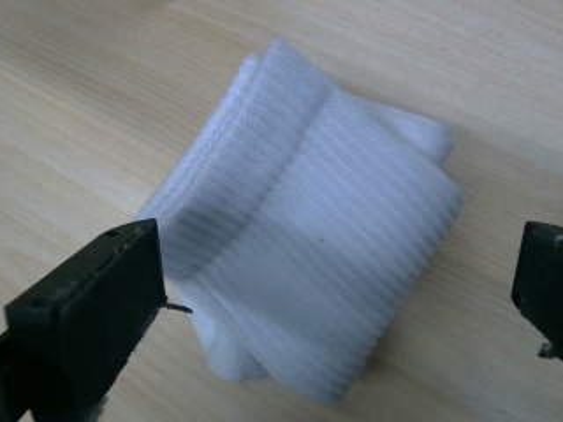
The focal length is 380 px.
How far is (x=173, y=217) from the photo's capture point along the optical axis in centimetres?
11.0

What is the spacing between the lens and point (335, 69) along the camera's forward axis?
0.14 m

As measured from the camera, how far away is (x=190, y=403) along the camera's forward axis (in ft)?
0.49

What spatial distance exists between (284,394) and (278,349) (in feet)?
0.13

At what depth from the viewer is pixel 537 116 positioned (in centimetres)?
11.7

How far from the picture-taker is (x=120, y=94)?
159mm

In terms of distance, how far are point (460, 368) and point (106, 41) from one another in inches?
7.21

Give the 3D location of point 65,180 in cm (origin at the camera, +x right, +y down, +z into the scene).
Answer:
(-9.0, -1.3, 16.5)

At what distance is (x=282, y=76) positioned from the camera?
100 millimetres

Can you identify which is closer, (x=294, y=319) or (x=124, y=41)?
(x=294, y=319)

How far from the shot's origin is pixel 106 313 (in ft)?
0.23

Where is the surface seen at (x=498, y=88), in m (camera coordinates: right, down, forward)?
(0.071, -0.040, 0.121)

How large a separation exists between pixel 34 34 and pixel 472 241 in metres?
0.20

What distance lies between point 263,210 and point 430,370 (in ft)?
0.26

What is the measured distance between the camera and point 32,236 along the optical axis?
16.9cm

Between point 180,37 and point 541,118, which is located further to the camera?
point 180,37
